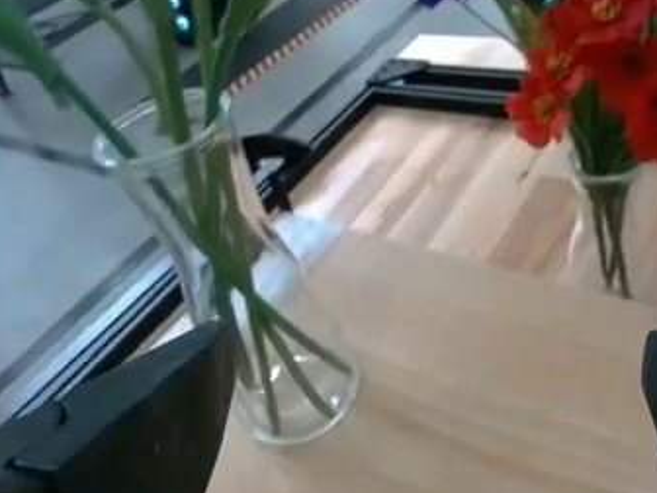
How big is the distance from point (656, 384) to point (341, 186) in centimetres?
57.8

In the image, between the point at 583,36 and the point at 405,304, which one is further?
the point at 405,304

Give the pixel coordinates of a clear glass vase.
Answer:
(257, 333)

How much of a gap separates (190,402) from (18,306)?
235.3cm

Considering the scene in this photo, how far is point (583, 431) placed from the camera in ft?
0.78

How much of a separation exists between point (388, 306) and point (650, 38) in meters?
0.17

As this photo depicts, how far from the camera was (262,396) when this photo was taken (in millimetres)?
267

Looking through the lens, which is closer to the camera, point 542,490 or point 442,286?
point 542,490

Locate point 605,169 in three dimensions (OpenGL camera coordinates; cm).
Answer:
(15.7, 4.4, -34.6)

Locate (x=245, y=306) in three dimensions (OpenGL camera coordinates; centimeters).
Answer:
(-3.0, -2.2, -24.1)

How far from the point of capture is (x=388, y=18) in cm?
325.6

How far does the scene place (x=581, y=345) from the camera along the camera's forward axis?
26.7 cm

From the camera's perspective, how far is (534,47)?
0.28 metres

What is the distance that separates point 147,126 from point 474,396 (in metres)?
0.17

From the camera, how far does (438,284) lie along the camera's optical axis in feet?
1.05

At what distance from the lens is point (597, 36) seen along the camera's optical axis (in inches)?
9.92

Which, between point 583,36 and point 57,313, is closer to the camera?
point 583,36

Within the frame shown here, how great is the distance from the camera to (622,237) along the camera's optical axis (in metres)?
0.40
